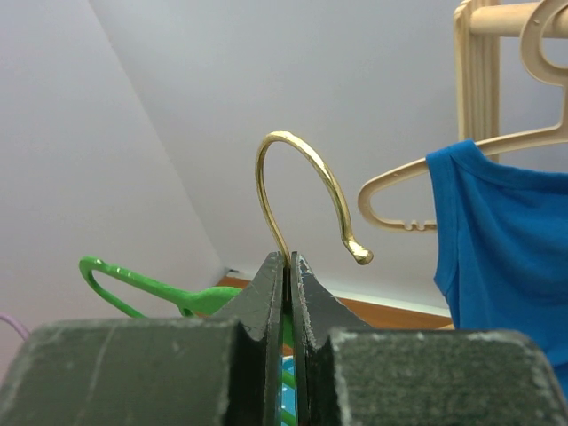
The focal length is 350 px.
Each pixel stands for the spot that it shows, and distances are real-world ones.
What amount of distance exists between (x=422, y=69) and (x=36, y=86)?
0.732 metres

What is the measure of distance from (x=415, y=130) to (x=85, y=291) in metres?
0.776

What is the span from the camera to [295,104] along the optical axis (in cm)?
67.6

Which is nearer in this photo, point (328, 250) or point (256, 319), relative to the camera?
point (256, 319)

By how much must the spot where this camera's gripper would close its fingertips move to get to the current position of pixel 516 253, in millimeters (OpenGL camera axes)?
(245, -20, -224)

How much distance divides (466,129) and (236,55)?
45.6 cm

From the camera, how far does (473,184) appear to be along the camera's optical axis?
1.182 feet

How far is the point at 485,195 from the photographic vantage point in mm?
365

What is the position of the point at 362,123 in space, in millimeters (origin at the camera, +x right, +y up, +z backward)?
(129, 171, -631)

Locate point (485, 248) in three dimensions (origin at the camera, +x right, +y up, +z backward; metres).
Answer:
(0.218, -0.033, -0.388)

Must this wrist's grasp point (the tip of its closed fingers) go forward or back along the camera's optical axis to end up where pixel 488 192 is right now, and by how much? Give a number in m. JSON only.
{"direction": "forward", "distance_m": 0.213}

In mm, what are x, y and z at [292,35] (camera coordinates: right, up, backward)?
(2, 319, -603)

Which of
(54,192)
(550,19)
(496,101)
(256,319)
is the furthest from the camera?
(54,192)

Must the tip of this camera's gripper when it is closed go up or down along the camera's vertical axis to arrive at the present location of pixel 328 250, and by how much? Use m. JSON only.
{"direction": "down", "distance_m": 0.062}

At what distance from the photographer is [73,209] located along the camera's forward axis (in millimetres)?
758

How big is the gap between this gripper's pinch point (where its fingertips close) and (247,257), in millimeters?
918

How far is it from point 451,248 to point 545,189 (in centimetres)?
11.1

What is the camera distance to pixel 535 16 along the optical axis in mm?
279

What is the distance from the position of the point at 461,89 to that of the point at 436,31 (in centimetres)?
14.0

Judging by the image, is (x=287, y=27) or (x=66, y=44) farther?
(x=66, y=44)

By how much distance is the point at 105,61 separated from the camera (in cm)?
80.4

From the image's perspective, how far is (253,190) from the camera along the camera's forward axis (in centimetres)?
87.1

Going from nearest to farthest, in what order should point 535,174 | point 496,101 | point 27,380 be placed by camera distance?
point 27,380 → point 535,174 → point 496,101

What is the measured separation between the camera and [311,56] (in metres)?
0.608

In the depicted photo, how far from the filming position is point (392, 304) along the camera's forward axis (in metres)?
0.814

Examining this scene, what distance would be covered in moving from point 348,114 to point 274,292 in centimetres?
58.7

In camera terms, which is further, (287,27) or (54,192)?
(54,192)
